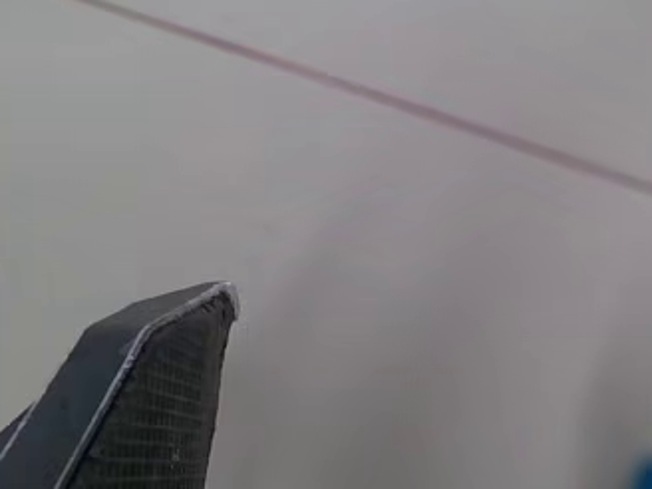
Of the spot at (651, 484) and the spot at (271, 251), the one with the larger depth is the spot at (271, 251).
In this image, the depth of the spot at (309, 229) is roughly 175 mm.
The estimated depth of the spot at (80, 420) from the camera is 65 mm.
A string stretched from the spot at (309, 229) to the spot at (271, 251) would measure 11 mm.
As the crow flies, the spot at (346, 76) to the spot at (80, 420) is 161 mm.
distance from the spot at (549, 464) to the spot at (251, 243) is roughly 77 mm
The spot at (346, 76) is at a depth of 213 mm.
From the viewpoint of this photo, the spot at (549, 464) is 135 mm away.
